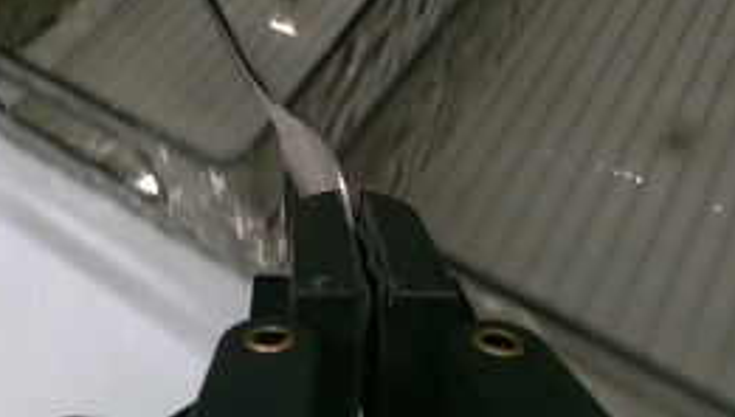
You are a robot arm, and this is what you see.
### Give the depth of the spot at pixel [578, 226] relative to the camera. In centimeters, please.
22.3 centimetres

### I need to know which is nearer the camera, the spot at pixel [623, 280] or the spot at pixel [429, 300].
the spot at pixel [429, 300]

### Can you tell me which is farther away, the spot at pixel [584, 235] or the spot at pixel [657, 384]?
the spot at pixel [584, 235]

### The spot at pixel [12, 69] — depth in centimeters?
17.0 centimetres

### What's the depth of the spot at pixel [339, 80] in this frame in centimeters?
17.8 centimetres

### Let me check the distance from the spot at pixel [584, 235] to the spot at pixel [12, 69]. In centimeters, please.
19.3 centimetres

